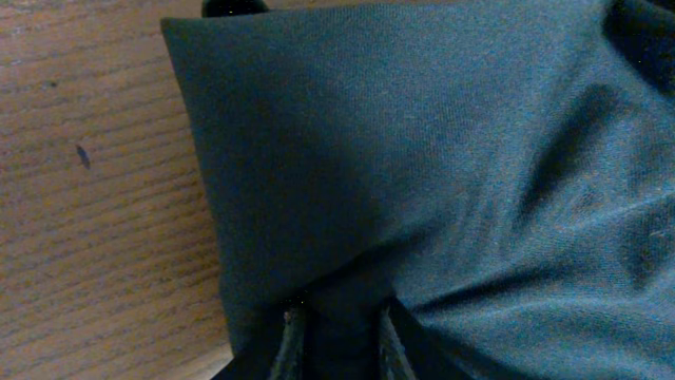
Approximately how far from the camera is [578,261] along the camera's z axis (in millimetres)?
109

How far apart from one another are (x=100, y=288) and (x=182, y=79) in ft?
0.187

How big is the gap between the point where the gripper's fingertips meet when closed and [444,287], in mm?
31

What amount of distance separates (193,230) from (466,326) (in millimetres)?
83

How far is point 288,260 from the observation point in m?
0.086

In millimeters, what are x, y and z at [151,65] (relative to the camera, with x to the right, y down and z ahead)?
(-49, -33, 89)

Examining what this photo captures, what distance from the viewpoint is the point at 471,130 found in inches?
3.74

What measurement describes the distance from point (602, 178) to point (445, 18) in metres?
0.072

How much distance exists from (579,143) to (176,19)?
0.403ft

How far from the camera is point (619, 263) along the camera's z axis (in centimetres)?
11.3

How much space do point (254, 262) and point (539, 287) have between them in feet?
0.283

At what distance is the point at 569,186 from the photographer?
4.13 inches

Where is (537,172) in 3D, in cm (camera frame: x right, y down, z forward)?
(6.0, -0.6, 10.4)

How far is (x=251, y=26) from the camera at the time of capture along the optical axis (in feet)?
0.268

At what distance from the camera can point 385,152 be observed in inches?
3.50

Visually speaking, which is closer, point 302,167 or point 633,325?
point 302,167

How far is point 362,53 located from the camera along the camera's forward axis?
0.281 ft

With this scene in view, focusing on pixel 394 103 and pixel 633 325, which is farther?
pixel 633 325

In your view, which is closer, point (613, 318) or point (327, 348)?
point (327, 348)

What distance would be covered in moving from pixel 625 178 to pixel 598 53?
4.2cm

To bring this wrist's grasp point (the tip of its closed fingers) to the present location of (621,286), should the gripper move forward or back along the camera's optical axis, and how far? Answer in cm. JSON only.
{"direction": "forward", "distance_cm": 1.8}

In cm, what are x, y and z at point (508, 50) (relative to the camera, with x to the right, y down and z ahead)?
(4.8, -4.0, 9.6)

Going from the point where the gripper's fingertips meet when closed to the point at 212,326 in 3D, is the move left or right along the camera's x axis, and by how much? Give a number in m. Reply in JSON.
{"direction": "left", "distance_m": 0.035}

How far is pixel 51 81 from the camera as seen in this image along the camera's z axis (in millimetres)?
82

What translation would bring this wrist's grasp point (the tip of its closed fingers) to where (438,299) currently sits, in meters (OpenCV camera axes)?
(0.029, -0.003, 0.001)
